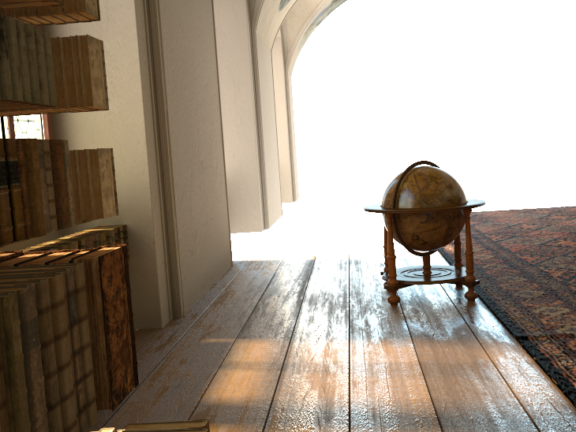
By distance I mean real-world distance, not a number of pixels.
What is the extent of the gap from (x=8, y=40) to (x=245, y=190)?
1245cm

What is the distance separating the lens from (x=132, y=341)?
9.50 feet

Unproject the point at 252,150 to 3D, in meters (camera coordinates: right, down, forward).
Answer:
(-0.72, -1.36, 14.51)

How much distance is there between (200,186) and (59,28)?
2587 mm

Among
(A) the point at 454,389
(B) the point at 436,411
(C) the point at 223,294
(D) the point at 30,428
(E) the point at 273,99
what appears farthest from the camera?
(E) the point at 273,99

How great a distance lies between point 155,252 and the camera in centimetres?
679

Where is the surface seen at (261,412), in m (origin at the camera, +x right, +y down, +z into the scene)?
(-0.16, 1.24, 4.42)

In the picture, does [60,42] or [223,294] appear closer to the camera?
[60,42]

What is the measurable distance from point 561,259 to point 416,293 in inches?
97.9

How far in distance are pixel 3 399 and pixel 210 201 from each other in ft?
23.5

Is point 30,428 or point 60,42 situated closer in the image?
point 30,428

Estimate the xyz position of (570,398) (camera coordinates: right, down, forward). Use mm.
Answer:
(1715, 1108, 4180)

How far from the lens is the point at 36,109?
2.64 meters

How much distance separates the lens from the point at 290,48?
22259 mm

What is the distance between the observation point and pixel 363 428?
405 centimetres

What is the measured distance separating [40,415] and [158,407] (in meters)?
2.62

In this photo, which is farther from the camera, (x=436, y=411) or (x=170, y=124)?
(x=170, y=124)

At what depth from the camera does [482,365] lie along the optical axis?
5.00 meters

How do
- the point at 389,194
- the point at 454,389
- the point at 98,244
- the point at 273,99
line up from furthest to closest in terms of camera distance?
1. the point at 273,99
2. the point at 389,194
3. the point at 98,244
4. the point at 454,389

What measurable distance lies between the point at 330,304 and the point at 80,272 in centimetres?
504

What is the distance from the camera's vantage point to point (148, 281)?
269 inches

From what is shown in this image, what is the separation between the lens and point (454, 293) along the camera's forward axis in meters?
7.43

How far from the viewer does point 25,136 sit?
6.19m
